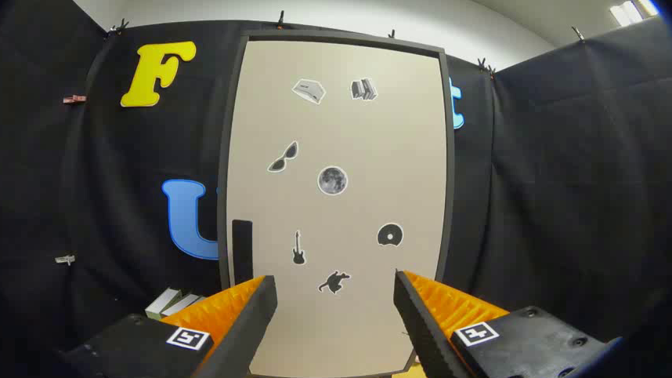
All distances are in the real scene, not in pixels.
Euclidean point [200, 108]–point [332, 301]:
31 inches
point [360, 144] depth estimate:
15 inches
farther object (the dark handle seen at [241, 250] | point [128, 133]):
point [128, 133]
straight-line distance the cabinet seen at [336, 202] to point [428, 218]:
6 inches
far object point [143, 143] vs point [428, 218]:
point [143, 143]
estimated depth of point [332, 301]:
15 inches
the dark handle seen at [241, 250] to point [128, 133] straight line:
31 inches
